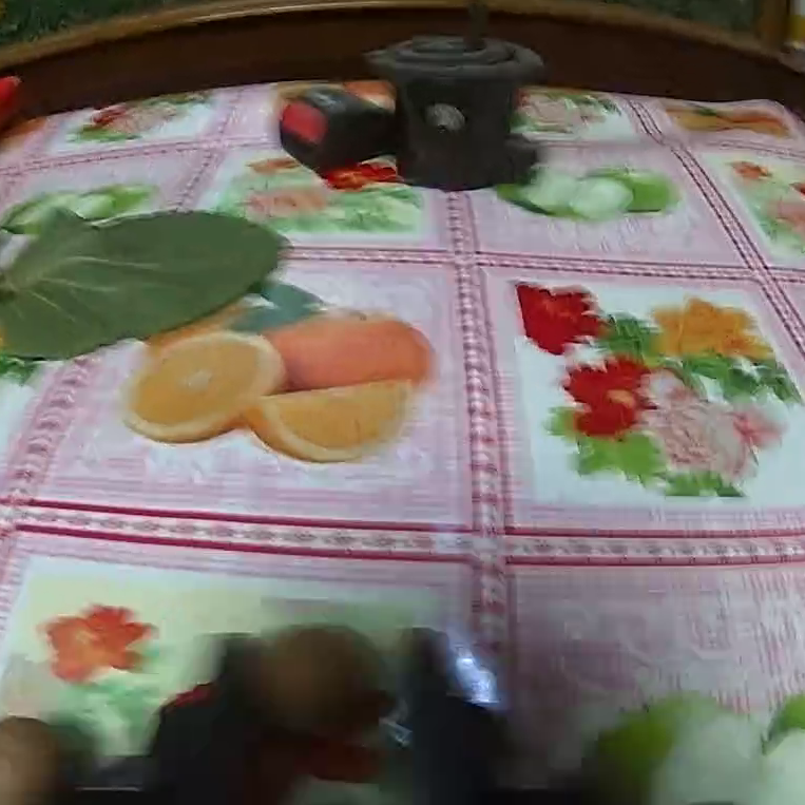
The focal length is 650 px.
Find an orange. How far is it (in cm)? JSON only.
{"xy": [202, 383], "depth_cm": 18.4}
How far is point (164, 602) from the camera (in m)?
0.140
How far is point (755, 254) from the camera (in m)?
0.207
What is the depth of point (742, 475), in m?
0.148
